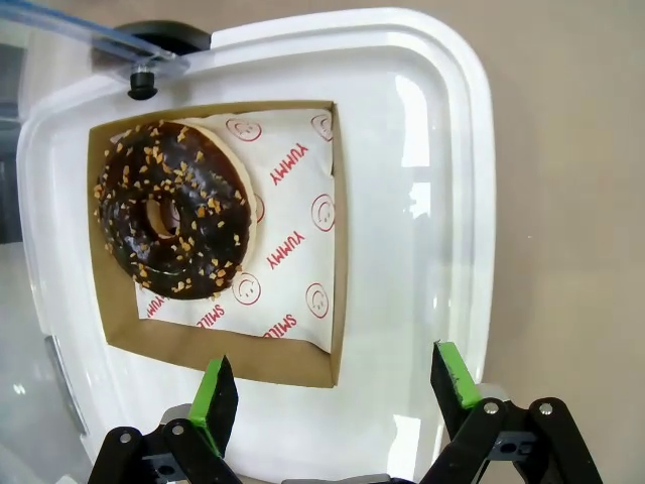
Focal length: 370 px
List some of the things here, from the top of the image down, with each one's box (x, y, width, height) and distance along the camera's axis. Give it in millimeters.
1. white plastic tray: [18, 9, 477, 473]; 159 mm
2. brown cardboard tray: [88, 101, 260, 286]; 184 mm
3. chocolate donut: [94, 121, 162, 178]; 183 mm

